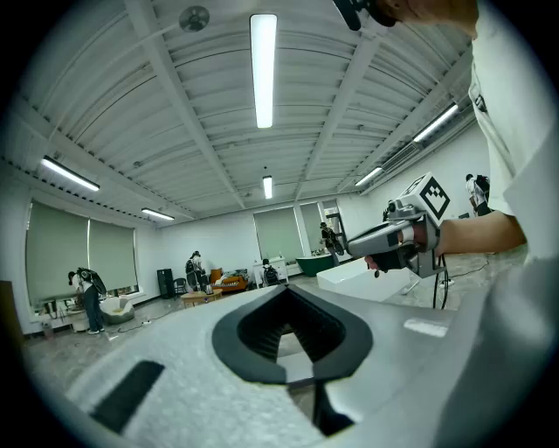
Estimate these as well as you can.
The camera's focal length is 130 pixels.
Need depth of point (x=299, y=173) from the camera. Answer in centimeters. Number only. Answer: 348.5
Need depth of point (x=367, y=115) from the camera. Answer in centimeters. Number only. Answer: 169.4
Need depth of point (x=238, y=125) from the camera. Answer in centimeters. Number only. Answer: 162.0
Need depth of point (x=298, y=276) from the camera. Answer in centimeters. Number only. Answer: 435.3
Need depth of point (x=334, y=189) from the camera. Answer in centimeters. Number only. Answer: 505.4
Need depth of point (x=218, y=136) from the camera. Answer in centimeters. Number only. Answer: 170.2
